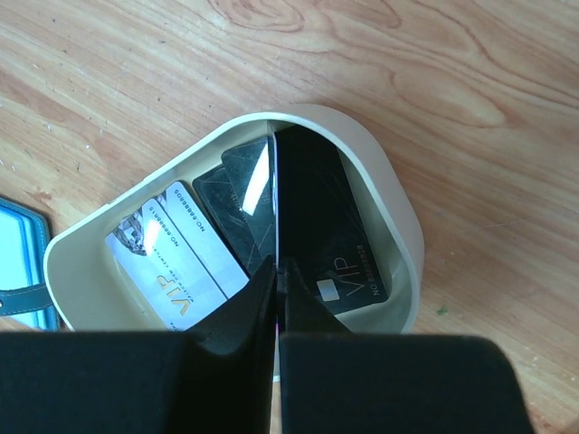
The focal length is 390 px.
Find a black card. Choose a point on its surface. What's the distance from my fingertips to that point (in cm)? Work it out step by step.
Where the fingertips would meet: at (281, 266), depth ≈ 14.9 cm
Black card: at (323, 237), depth ≈ 16.2 cm
Ahead = object depth - fingertip depth = 16.2 - 14.9 = 1.3 cm
Right of the fingertips ≈ 1.7 cm
Down from the fingertips ≈ -1.0 cm
Total distance = √(ahead² + right² + down²) = √(1.3² + 1.7² + (-1.0)²) = 2.4 cm
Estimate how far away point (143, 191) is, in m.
0.20
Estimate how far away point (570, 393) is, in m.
0.17
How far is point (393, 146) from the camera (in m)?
0.16
